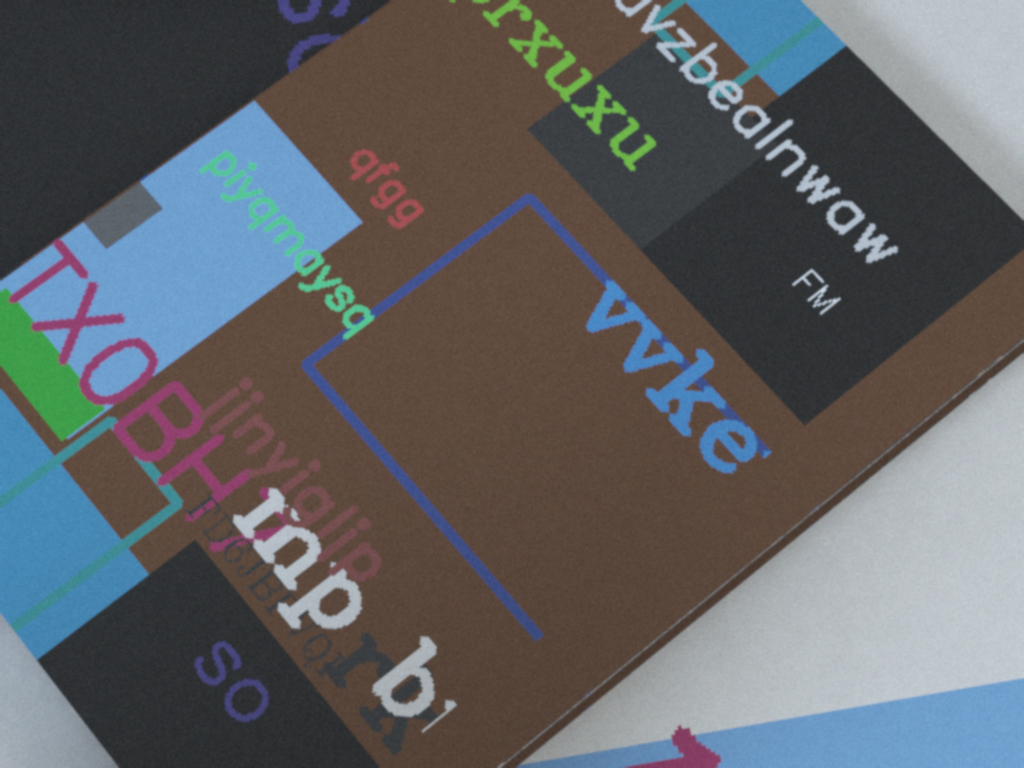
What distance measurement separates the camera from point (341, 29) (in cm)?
46.1

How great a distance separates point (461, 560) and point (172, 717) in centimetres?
5.6

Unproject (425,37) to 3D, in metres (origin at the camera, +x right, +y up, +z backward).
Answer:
(-0.017, 0.066, -0.447)

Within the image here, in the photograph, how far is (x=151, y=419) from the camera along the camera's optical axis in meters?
0.418

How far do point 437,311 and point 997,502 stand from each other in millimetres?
107

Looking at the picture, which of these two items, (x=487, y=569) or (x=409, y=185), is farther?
(x=409, y=185)

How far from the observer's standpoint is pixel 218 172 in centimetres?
43.7

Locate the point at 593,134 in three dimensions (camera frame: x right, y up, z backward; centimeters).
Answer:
(1.5, 4.7, -43.8)

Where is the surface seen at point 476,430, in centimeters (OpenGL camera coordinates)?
(-0.6, -0.8, -41.6)

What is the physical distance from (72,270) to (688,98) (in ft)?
0.391

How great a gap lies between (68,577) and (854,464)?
0.139 meters

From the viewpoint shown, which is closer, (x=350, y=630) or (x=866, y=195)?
(x=350, y=630)

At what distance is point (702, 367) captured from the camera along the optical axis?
0.420 metres

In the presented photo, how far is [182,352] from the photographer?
423mm

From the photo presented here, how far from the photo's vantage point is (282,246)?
43.1 centimetres

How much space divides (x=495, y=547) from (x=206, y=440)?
5.5 centimetres

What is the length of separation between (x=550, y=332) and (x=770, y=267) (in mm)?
42

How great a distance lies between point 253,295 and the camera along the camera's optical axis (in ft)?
1.401

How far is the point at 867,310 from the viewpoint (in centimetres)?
42.4

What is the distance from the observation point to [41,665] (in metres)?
0.402

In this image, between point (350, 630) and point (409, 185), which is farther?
point (409, 185)
